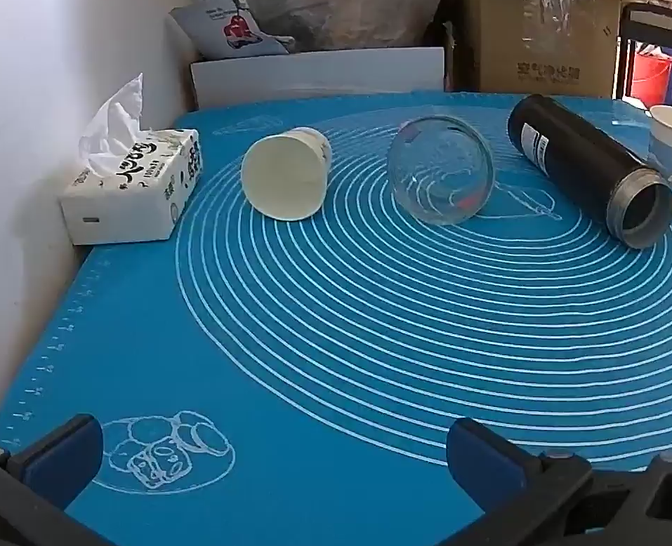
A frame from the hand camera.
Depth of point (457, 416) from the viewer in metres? 0.240 m
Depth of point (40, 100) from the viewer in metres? 0.335 m
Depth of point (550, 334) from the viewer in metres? 0.284 m
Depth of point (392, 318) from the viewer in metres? 0.303 m
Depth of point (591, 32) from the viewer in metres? 0.684 m
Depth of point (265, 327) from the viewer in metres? 0.299 m
